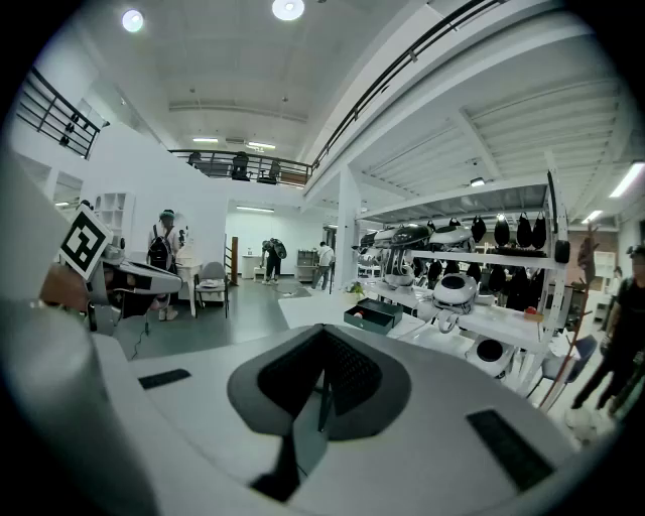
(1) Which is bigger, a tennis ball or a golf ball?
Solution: A tennis ball
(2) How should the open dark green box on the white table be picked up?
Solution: Grip it by its sides and keep it level so that anything inside doesn't spill out.
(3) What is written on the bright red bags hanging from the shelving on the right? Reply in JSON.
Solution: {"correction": "The items hanging from the shelving are black, not bright red", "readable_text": null}
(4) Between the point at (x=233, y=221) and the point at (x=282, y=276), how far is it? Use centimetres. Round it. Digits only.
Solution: 257
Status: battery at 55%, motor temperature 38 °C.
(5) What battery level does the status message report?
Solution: 55%
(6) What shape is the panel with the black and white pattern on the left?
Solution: It is a square, seen tilted at an angle.
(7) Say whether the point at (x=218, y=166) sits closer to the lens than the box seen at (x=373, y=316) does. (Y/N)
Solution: N.
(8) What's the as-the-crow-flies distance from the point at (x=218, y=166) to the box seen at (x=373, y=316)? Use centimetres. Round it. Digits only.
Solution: 526
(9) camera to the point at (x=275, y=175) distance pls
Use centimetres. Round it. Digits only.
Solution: 425
